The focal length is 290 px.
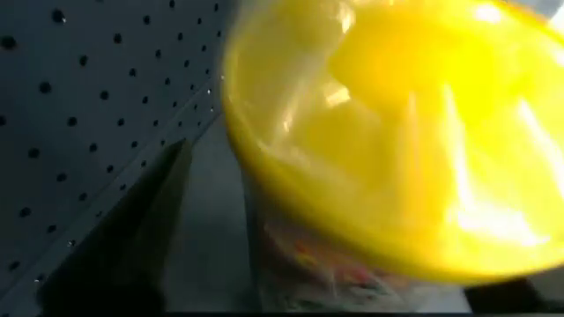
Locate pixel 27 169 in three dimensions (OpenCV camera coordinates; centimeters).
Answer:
(-13.6, 0.3, 15.5)

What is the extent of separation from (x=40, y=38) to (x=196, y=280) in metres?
0.181

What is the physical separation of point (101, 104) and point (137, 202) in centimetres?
13.0

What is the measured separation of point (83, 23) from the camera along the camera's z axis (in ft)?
0.516

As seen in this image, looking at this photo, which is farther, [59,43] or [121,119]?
[121,119]

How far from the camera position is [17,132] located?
0.144 metres

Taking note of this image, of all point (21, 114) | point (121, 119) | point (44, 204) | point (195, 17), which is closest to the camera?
point (21, 114)

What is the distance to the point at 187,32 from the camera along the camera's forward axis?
240 millimetres

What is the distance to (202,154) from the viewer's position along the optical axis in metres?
0.299

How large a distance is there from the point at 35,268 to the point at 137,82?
0.135 m

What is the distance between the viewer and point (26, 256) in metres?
0.171

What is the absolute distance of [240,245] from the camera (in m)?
0.244

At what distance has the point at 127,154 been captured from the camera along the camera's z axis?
21.9 cm

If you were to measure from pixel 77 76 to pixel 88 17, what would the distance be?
33 mm

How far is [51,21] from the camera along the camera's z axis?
0.470 feet

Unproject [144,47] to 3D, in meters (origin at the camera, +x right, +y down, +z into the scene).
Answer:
(-0.096, -0.082, 0.202)

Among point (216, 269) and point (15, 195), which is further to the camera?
point (216, 269)
